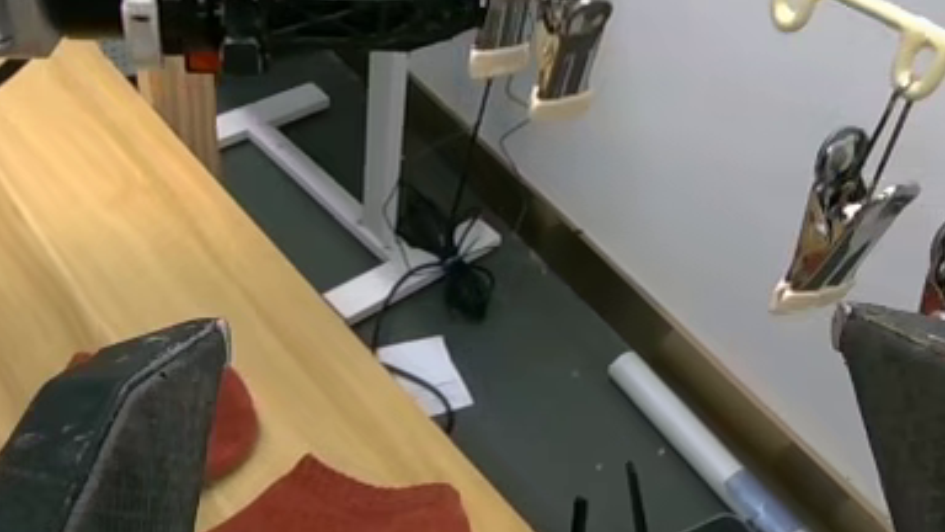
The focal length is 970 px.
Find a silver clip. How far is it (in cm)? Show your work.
Pixel: (837, 200)
Edge pixels: (811, 184), (881, 235)
Apparent span = sqrt((881 - 811)**2 + (235 - 184)**2) = 87 px
True span ~ 2.1 cm
Distance from the camera = focal length * true span / apparent span = 970 * 2.1 / 87 = 23.4 cm
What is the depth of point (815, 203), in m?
0.24
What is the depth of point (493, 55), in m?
0.32
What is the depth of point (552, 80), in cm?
32.5
